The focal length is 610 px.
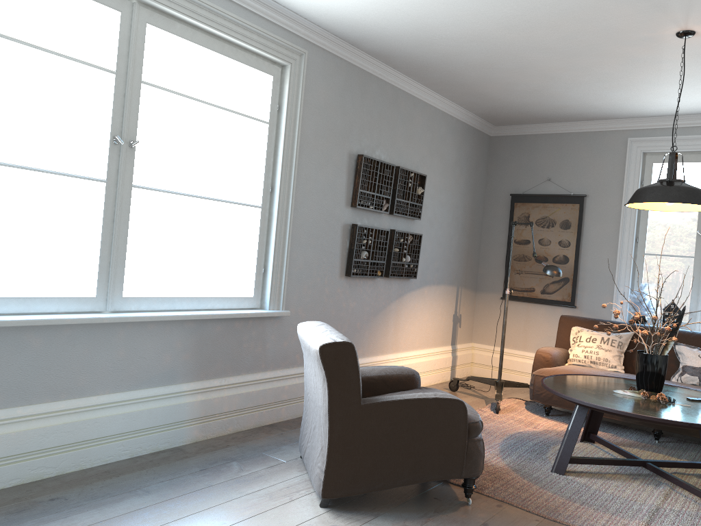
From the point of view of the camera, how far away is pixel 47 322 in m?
2.82

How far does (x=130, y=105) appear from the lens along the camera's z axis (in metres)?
3.20

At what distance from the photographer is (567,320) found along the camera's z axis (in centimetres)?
555

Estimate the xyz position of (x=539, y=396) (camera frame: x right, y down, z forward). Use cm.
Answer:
(154, 112, 494)

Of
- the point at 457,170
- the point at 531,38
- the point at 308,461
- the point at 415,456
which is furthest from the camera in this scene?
the point at 457,170

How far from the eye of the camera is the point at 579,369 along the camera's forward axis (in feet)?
16.1

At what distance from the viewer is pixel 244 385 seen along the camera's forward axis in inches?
155

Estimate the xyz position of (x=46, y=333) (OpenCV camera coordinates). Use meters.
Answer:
(-1.45, 0.36, 2.89)

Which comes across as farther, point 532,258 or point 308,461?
point 532,258

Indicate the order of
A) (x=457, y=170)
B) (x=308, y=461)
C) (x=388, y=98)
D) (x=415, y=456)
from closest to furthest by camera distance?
(x=415, y=456)
(x=308, y=461)
(x=388, y=98)
(x=457, y=170)

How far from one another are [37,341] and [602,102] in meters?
4.80

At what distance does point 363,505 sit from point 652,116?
4.64 metres

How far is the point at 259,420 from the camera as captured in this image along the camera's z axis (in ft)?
13.3

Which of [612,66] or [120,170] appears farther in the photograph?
[612,66]

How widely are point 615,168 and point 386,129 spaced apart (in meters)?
2.46

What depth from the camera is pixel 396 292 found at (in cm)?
539

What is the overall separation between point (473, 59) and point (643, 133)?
7.48 feet

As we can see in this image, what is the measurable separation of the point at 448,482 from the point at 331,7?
2.93 m

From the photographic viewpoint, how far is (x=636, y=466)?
388 centimetres

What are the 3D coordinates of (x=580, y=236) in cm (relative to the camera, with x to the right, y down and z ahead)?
(230, -22, 606)

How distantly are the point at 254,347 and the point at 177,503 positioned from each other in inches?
54.3

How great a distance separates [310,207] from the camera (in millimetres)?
4366

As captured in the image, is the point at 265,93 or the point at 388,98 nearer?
the point at 265,93
